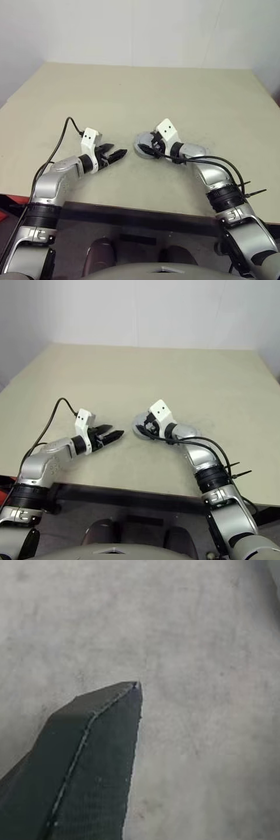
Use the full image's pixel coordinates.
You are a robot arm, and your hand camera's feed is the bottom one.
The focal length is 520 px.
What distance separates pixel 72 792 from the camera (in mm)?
71

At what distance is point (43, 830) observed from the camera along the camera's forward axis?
6.5 centimetres

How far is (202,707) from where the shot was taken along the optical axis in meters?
0.13

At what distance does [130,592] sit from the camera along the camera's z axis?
0.15 metres

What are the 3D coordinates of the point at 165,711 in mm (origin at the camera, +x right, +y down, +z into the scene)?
(7, 3, 128)

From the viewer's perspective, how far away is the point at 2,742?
11.6cm

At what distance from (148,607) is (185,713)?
3.5 cm

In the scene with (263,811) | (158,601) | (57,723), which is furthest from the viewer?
(158,601)

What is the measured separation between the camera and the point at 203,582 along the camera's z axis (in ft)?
0.51

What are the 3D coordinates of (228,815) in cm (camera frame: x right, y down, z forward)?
(2.0, 2.6, 11.6)

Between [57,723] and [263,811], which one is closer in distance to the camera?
[57,723]

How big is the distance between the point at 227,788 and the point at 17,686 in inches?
2.10

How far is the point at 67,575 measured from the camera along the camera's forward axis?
0.15 meters

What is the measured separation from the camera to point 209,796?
117mm

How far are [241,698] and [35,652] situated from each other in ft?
0.17

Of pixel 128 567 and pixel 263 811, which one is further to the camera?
pixel 128 567

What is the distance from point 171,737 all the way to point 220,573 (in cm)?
6.3

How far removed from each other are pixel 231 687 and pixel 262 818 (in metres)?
0.04

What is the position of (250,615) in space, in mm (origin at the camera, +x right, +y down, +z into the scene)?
(33, -25, 152)

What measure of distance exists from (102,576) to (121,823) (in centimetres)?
7.6

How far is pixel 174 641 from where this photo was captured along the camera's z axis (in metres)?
0.14

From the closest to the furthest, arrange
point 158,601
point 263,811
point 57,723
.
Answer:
point 57,723
point 263,811
point 158,601

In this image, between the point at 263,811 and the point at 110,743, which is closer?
the point at 110,743
